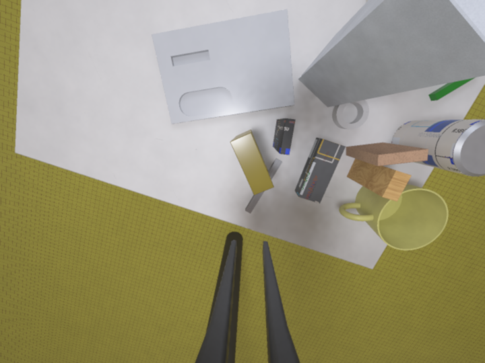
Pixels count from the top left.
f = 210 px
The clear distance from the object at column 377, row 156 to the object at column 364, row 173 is 0.5 cm.
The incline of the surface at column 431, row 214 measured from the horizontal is 86 degrees.
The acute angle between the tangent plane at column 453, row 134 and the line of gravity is 0 degrees.
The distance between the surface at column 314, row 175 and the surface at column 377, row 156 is 9.3 cm.
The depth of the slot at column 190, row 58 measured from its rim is 0.8 cm.
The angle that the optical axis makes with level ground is 74 degrees.
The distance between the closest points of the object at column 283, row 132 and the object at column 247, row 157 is 2.3 cm.
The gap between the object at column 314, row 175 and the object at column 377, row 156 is 1.6 cm.
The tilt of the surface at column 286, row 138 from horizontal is 1 degree.
